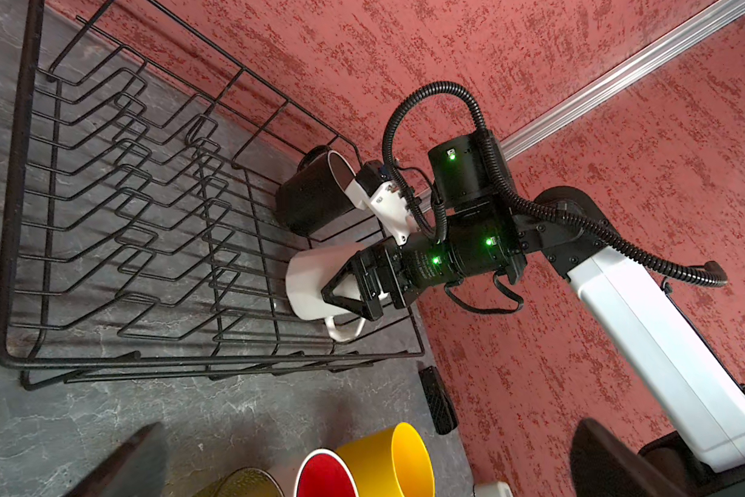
Along the gripper's pointing direction, how far is the fingertip plane from the white mug at pixel (x=311, y=280)? Round it. about 34 cm
Compute the lateral displacement of the white mug at pixel (x=311, y=280) from the center of the fingertips. Round it. left: 6 cm
